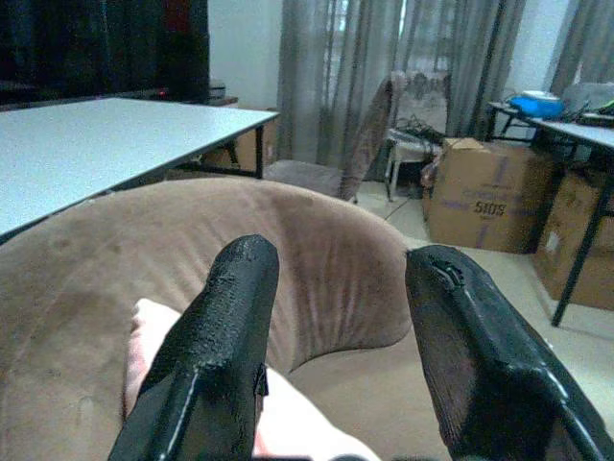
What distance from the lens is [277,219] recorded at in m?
0.713

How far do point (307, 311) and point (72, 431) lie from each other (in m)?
0.464

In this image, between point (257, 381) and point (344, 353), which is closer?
point (257, 381)

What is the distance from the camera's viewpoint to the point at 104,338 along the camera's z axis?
38.6 centimetres

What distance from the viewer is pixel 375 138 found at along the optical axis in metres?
1.448

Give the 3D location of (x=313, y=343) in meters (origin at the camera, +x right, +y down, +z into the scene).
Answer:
(0.007, 0.215, 0.756)

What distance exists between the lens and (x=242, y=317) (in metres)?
0.069

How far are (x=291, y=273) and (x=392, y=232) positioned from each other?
243mm

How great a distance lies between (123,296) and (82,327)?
61 mm

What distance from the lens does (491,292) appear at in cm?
7.4

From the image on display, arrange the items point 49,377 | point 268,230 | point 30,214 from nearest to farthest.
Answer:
1. point 49,377
2. point 30,214
3. point 268,230

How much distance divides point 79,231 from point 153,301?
4.89 inches

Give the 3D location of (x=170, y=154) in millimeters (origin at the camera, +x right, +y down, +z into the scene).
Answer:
(-304, -169, 857)

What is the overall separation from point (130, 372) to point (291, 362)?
0.395m

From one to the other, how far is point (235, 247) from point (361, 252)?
68.5 cm

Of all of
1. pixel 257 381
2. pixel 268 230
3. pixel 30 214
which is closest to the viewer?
pixel 257 381

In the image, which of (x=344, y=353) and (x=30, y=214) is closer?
(x=30, y=214)

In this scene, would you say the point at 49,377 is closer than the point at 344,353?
Yes

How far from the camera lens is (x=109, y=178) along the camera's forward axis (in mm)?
695

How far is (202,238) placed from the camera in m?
0.586

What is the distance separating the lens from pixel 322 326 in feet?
2.482

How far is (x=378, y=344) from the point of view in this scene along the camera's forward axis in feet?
2.652

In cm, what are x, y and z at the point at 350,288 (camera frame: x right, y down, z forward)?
(7.9, 11.1, 76.2)
